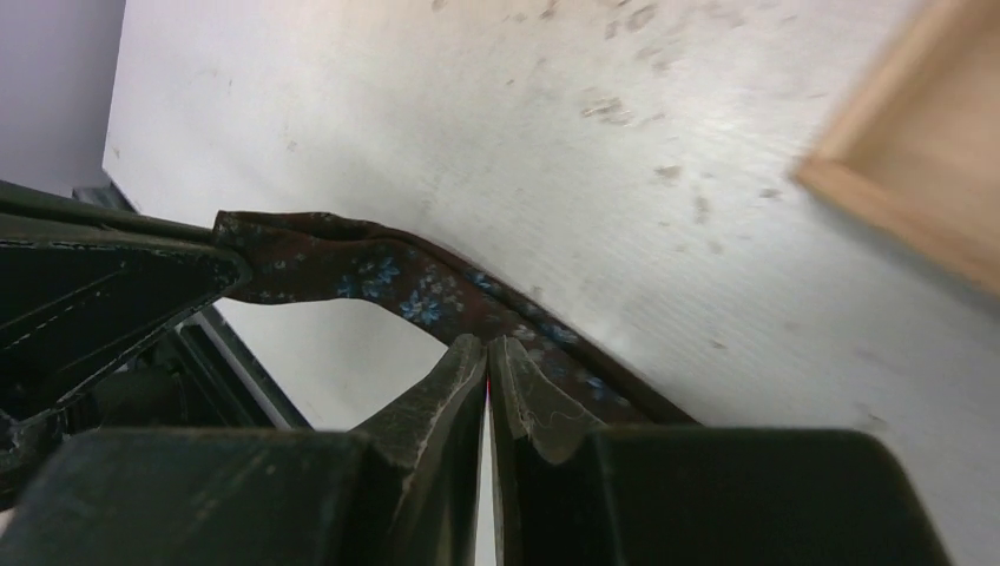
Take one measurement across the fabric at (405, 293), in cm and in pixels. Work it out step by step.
Real span ≈ 15.5 cm
Endpoints: (214, 230), (619, 364)
Apparent span = √((619 - 214)² + (364 - 230)²) = 427 px
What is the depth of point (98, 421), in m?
0.324
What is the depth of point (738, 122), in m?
0.161
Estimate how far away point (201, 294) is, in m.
0.178
